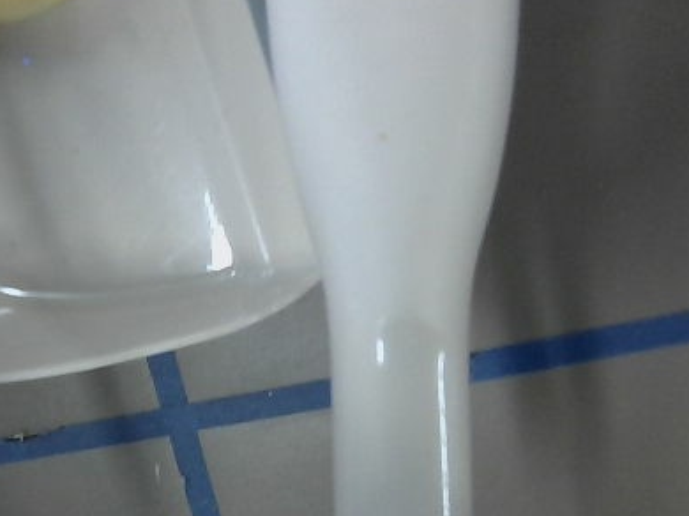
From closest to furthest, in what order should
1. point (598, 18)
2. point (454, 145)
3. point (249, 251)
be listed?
point (454, 145) → point (598, 18) → point (249, 251)

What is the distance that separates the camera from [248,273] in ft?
0.82

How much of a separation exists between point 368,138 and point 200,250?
0.13 metres

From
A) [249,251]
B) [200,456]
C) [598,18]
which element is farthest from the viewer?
[200,456]

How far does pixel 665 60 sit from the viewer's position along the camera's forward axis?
227 mm

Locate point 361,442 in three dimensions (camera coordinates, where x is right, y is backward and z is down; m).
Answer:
(0.003, -0.130, 0.030)

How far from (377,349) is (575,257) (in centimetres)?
12.7

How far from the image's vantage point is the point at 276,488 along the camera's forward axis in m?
0.27

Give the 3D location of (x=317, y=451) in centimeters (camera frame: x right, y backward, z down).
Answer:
(-0.9, -26.4, 6.3)

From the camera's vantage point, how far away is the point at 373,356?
13.0 cm

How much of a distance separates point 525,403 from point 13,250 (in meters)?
0.17

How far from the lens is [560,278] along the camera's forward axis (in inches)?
9.54

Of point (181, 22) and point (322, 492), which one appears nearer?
point (181, 22)

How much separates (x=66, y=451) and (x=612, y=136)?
0.20m

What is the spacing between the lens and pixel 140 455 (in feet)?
0.89

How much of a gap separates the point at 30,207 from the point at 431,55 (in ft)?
0.55

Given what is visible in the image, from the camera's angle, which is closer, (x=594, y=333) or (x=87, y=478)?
(x=594, y=333)

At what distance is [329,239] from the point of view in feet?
0.44

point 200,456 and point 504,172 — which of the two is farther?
point 200,456

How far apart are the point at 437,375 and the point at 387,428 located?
0.038ft

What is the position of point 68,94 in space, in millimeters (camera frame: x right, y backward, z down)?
(-81, -245, -48)

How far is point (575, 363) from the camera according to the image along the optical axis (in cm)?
24.7

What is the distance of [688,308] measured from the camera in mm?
240
